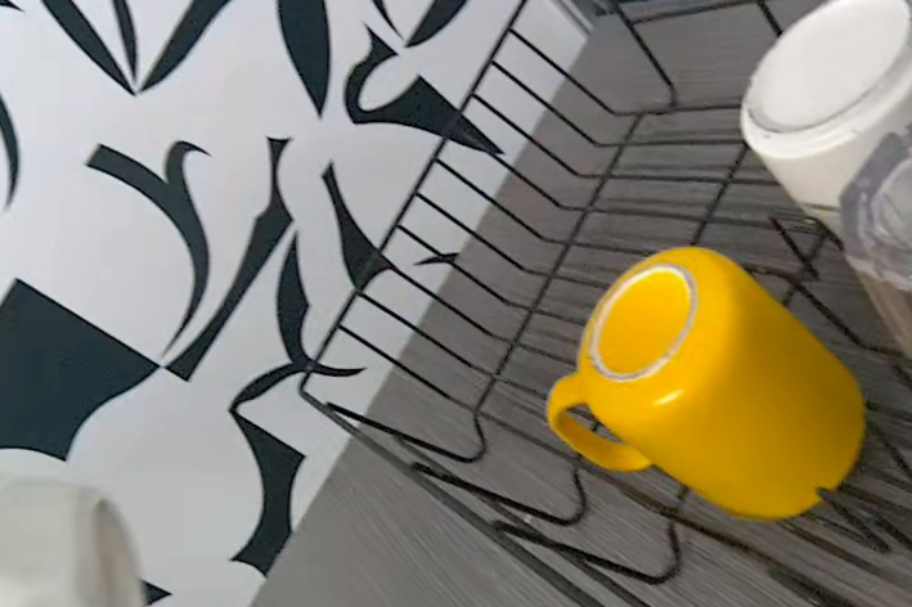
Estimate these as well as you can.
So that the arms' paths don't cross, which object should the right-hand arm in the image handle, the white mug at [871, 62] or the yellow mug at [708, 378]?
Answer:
the white mug
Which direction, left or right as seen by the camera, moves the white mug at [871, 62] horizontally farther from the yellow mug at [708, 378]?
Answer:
right
